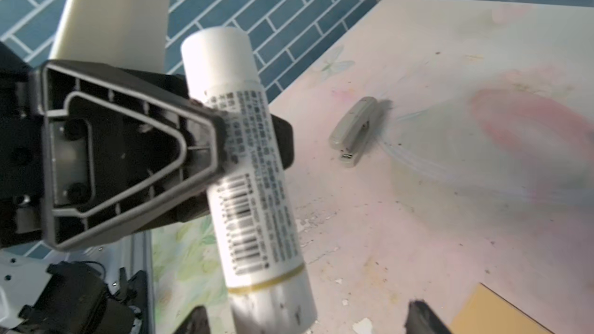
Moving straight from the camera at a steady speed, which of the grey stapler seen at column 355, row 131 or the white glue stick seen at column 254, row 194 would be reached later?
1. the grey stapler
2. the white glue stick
1

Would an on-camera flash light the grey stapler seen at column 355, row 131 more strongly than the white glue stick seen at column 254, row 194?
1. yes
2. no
2

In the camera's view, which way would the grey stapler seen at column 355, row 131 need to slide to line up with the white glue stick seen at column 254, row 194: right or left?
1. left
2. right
1

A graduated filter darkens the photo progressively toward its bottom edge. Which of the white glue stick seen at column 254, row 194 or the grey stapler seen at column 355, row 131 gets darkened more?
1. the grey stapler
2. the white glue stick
2

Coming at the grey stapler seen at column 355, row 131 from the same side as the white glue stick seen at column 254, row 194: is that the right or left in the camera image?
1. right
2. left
2

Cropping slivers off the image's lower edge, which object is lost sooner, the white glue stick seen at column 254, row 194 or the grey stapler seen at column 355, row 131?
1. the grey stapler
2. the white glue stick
2

